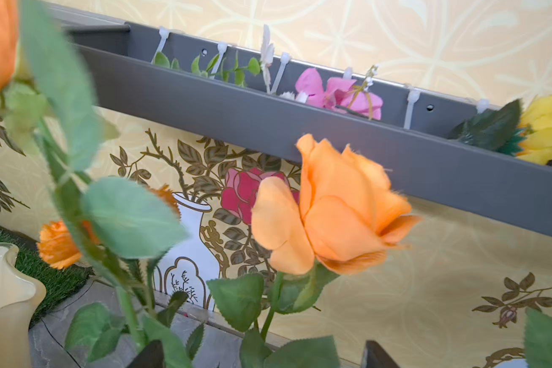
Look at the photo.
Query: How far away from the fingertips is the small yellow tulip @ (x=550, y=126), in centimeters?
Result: roughly 22.6 cm
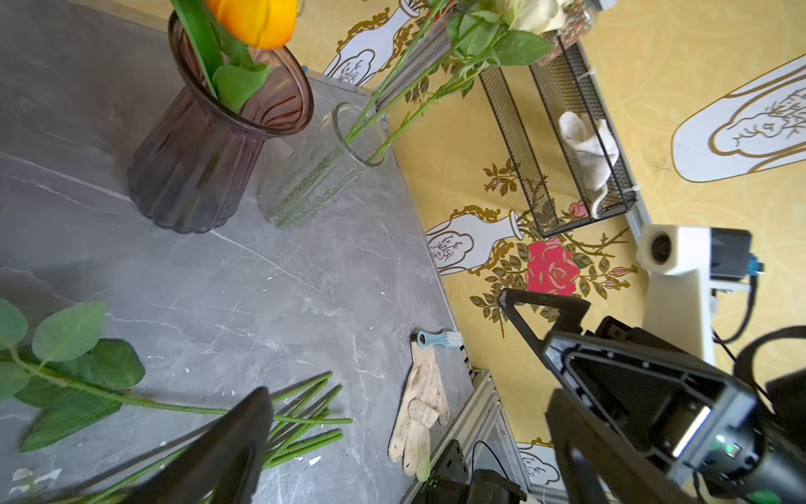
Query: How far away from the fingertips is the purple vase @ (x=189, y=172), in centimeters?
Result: roughly 28.4 cm
